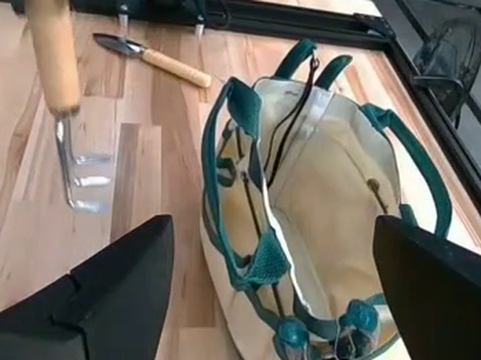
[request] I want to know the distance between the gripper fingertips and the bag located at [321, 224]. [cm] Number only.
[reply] 29.3
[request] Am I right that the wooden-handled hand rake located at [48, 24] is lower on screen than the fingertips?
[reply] no
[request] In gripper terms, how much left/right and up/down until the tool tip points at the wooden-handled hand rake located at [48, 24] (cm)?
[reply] left 8.9, up 4.1
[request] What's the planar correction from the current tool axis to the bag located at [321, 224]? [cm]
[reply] right 6.1, down 14.0
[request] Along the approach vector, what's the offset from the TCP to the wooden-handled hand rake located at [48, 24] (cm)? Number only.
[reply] 9.4
